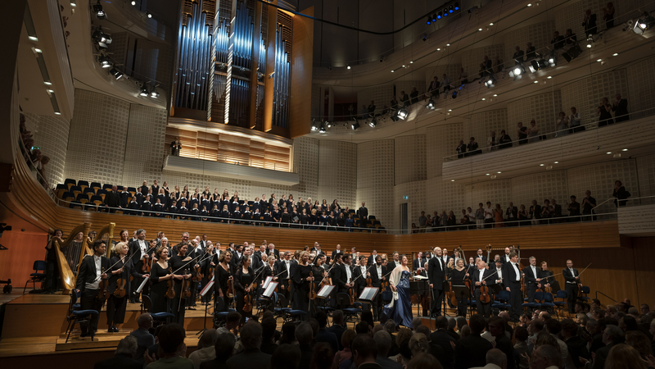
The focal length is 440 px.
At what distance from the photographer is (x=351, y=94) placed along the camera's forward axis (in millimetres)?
24500

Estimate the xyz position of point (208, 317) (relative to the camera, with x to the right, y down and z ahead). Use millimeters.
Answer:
(-2217, 2476, 8250)

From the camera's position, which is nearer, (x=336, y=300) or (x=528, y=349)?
(x=528, y=349)

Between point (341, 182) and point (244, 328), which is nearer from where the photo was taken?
point (244, 328)

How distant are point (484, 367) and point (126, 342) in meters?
2.68

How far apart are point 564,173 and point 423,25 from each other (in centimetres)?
973

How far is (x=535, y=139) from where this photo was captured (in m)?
17.0

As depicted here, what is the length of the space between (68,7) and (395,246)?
1436 cm

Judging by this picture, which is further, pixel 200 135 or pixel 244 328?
pixel 200 135

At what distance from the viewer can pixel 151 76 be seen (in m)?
19.3

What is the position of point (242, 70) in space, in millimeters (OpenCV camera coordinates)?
(-3734, -5033, 19531)

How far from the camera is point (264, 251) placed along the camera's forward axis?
41.2 feet

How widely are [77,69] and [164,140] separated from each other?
4.62m

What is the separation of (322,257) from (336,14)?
18.2 metres

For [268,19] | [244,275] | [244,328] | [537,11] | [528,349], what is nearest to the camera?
[244,328]

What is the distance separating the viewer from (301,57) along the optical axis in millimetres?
20531

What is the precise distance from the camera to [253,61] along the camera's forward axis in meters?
19.8

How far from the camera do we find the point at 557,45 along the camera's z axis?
1466 centimetres

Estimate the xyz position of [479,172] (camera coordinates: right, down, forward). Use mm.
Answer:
(6018, -470, 17562)

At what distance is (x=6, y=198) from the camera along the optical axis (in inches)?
311

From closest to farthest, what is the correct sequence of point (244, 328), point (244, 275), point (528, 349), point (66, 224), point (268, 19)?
point (244, 328) → point (528, 349) → point (244, 275) → point (66, 224) → point (268, 19)

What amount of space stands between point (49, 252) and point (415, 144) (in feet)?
54.4

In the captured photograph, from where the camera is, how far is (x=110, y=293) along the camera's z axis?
6.86 m
